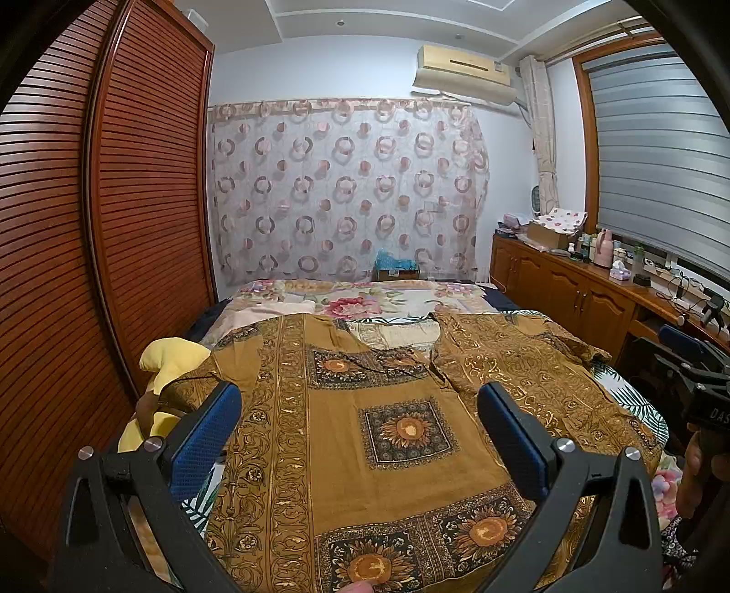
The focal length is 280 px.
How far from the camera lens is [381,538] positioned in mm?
176

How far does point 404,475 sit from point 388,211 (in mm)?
2089

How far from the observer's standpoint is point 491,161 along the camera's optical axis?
77.79 inches

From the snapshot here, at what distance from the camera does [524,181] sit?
2040mm

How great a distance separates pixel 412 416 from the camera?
32.2 centimetres

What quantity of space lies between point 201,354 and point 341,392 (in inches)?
14.15

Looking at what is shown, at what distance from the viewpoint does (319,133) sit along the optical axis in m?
1.85

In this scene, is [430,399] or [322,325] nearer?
[430,399]

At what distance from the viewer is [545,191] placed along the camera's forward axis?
178.8 centimetres

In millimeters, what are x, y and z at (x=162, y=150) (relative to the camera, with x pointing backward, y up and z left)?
(-736, 578, 724)

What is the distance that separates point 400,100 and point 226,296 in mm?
2182

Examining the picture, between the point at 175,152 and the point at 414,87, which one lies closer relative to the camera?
the point at 175,152

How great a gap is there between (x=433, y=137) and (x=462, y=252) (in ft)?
3.26

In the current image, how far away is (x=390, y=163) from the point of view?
1970 mm

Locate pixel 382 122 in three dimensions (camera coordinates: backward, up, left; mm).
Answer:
(-1832, 1422, -185)

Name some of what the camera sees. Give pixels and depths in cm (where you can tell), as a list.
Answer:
- louvred wooden wardrobe [114,228]
- yellow soft toy [169,365]: 46.8 cm

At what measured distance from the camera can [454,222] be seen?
2.15 meters
